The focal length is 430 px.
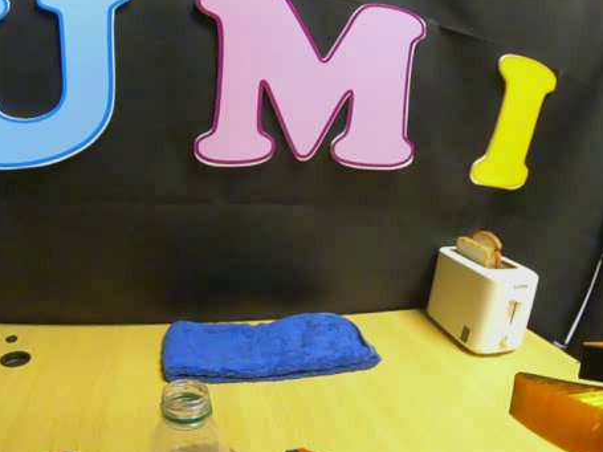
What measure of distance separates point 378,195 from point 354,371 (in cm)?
30.6

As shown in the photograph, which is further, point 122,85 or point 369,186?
point 369,186

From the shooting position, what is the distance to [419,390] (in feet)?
1.800

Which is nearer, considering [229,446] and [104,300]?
[229,446]

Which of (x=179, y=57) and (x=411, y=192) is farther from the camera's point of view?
(x=411, y=192)

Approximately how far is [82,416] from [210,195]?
0.377 m

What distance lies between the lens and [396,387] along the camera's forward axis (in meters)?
0.555

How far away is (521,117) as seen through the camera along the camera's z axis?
69.3cm

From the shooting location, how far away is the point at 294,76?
55.4 centimetres

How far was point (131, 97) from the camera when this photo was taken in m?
0.497

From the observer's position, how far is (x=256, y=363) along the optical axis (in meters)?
0.545

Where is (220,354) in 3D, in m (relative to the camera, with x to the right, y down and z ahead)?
(-0.108, 0.204, 0.559)

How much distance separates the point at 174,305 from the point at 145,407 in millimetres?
216

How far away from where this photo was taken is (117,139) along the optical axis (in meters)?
0.511

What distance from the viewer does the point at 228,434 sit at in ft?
1.398

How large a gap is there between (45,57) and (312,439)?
63.0 centimetres

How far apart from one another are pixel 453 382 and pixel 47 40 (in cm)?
78.1

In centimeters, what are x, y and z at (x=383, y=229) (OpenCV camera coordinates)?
(13.8, 0.5, 69.9)

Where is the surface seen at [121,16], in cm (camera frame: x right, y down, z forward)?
(-20.8, -31.7, 45.2)

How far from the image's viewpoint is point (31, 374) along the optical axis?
46.1cm

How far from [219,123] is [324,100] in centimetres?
15.4
